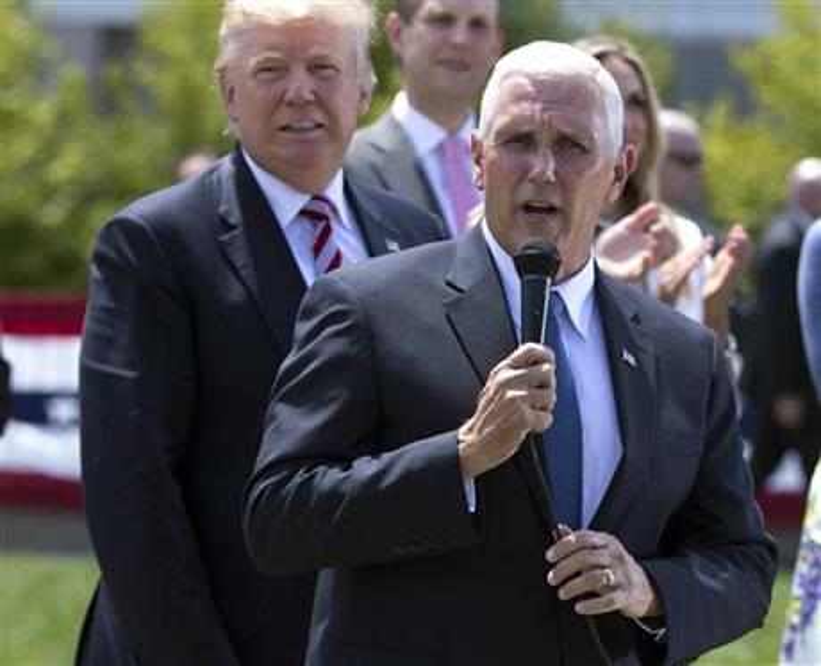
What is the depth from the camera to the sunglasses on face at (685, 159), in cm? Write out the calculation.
Edge pixels: (668, 157), (702, 159)
True span across the line of sight ≈ 13.7 cm
Span in the image = √((702 − 668)² + (159 − 157)²) = 34 px
Focal length ≈ 4790 px
Distance from the camera = focal length × true span ÷ span in the image = 4790 × 13.7 ÷ 34 = 1930.1 cm
